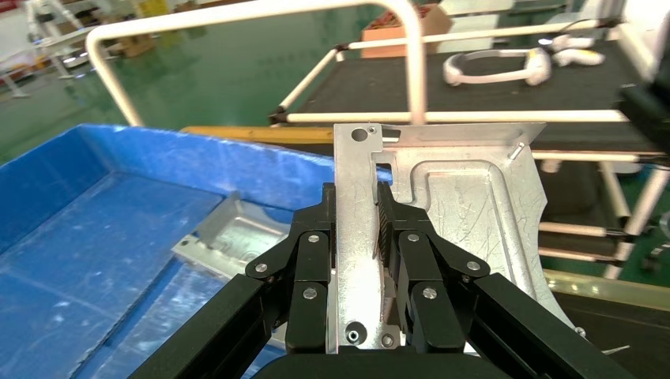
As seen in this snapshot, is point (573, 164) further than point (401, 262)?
Yes

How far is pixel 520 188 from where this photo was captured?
199 millimetres

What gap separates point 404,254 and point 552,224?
1167 mm

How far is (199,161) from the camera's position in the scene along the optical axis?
1.570 ft

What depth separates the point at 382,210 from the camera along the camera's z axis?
0.14 m

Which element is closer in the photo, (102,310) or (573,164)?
(102,310)

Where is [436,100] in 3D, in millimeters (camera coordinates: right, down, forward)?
(325, -300, 1106)

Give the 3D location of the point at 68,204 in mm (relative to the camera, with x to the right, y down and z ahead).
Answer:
(-394, 16, 501)

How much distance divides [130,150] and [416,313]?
0.55 metres

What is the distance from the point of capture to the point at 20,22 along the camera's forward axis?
384.7cm

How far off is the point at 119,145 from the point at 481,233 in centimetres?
52.8

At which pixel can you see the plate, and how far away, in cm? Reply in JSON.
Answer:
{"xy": [467, 205], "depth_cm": 19.5}

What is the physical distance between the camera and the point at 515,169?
20.4 centimetres

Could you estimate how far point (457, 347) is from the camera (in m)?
0.08

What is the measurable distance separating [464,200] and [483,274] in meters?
0.10

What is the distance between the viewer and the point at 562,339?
80 mm

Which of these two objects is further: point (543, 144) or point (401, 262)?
point (543, 144)

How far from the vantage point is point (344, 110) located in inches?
48.45
